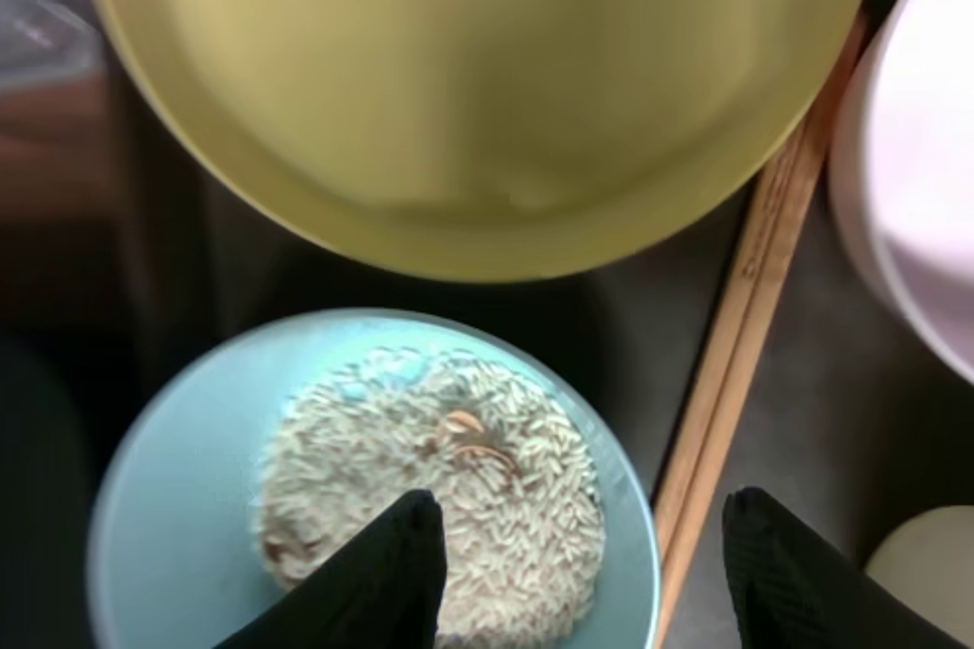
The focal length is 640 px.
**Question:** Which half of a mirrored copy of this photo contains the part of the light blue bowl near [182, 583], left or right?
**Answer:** right

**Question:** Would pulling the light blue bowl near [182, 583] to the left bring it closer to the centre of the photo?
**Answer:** no

